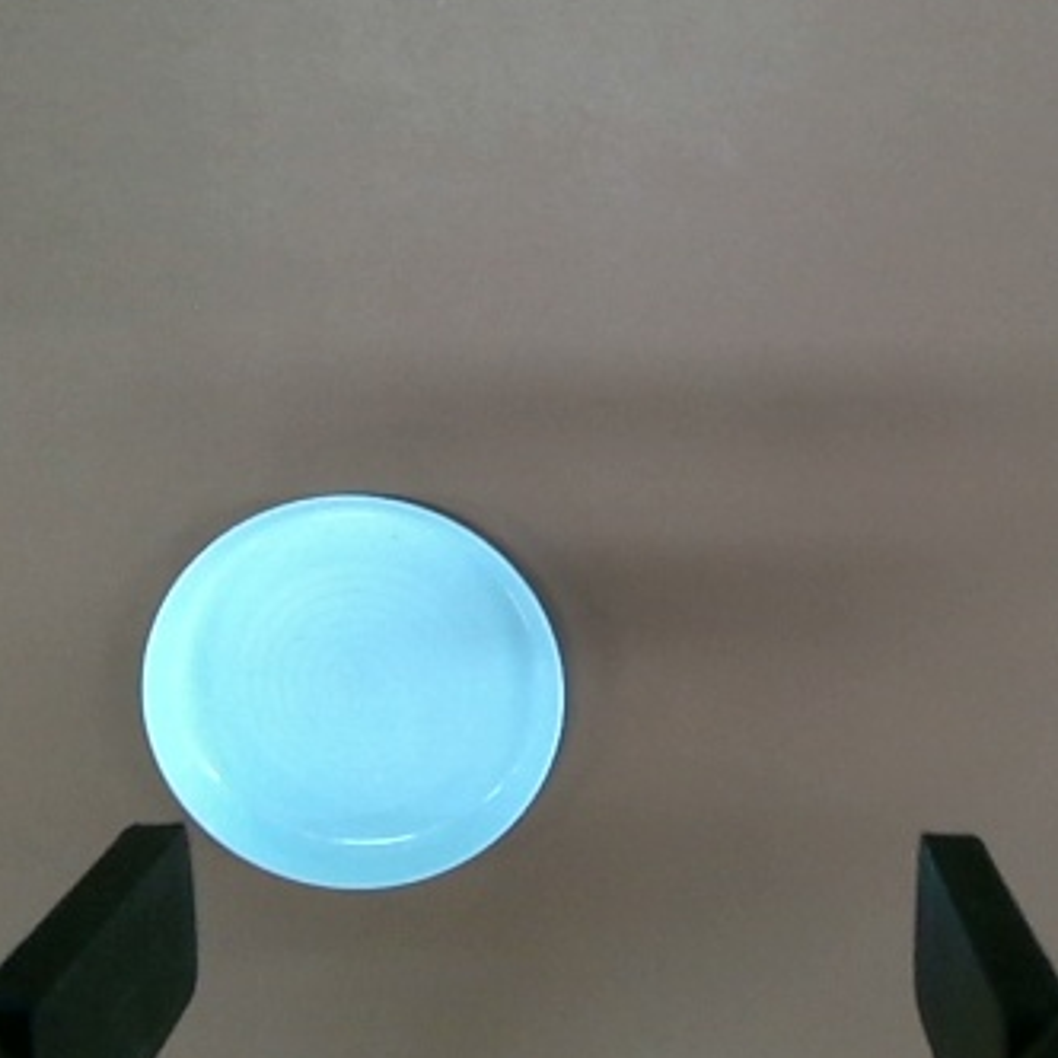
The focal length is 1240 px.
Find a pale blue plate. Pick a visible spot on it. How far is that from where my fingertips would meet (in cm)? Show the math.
Where the fingertips would meet: at (567, 865), depth ≈ 16.4 cm
Pale blue plate: at (355, 664), depth ≈ 55.8 cm
Forward = object depth - fingertip depth = 55.8 - 16.4 = 39.4 cm
Right of the fingertips ≈ -12.2 cm
Down from the fingertips ≈ 5.3 cm
Distance = √(forward² + right² + down²) = √(39.4² + (-12.2)² + 5.3²) = 41.6 cm
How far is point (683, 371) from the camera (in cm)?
54.3
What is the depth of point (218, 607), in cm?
54.9
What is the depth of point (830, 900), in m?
0.590
